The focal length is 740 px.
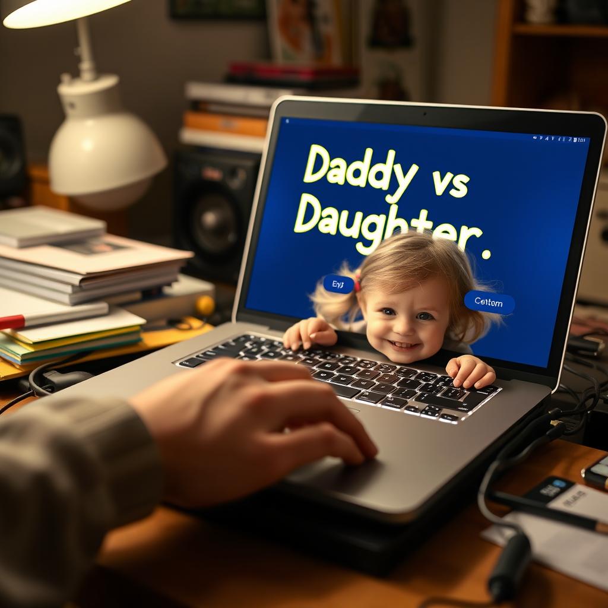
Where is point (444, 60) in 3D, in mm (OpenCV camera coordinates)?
(486, -841, 2572)

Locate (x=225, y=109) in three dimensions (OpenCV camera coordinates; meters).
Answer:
(-0.17, -0.43, 1.63)

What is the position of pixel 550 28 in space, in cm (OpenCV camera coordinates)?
(65, -72, 196)

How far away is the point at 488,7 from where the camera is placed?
95.7 inches

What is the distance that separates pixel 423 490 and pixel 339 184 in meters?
0.41

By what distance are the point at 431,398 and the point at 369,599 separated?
236 millimetres

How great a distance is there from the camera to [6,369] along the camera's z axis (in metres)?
0.81

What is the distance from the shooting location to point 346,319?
31.1 inches

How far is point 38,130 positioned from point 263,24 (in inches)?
29.3

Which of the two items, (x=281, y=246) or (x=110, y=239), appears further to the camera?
(x=110, y=239)

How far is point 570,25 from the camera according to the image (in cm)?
199

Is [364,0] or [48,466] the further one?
[364,0]

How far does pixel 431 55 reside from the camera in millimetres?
2568

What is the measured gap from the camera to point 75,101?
1.25m

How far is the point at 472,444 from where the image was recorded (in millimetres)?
581

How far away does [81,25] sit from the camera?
120 cm

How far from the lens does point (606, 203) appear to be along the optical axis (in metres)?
2.03

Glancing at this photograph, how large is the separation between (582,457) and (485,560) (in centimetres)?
20

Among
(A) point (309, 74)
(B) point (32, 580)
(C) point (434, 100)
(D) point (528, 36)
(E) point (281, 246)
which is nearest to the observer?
(B) point (32, 580)

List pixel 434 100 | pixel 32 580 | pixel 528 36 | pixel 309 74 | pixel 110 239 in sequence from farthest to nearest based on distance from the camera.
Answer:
pixel 434 100, pixel 528 36, pixel 309 74, pixel 110 239, pixel 32 580

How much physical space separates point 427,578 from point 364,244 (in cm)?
39

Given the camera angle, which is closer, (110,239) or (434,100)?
(110,239)

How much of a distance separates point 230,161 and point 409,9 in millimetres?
1267
